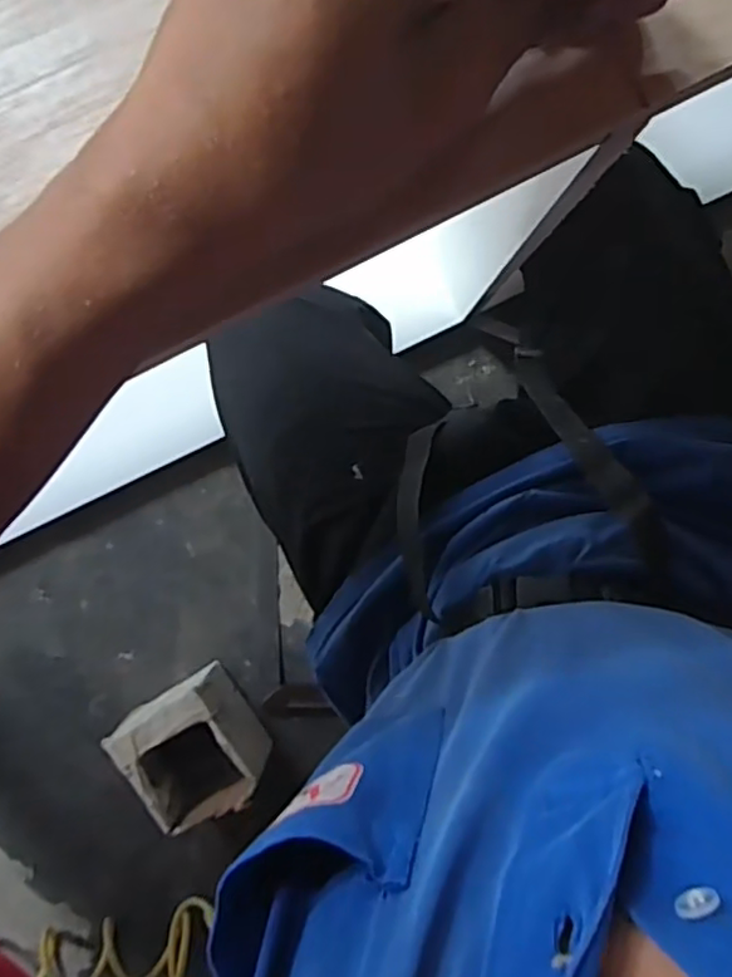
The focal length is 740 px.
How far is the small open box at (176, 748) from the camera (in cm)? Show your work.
Endpoints: (134, 791), (255, 711)
Real size ≈ 16.3 cm
Apparent size = √((255 − 134)² + (791 − 711)²) = 145 px
Distance from the camera = focal length × real size / apparent size = 740 × 16.3 / 145 = 83.2 cm
